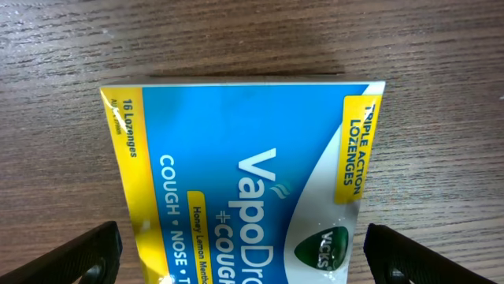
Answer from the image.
Range to the blue-and-yellow lozenge box @ column 245, row 198? (in millimetres) Roughly is fine. Digits only.
=> 79
by how far is the blue-and-yellow lozenge box @ column 245, row 198 above or below the gripper axis in the wrist cam image
(in millimetres) Roughly is fine.
=> up by 22
How much lateral travel brings the tool tip in line with the blue-and-yellow lozenge box @ column 245, row 198? (in millimetres) Roughly is fine.
=> left by 1
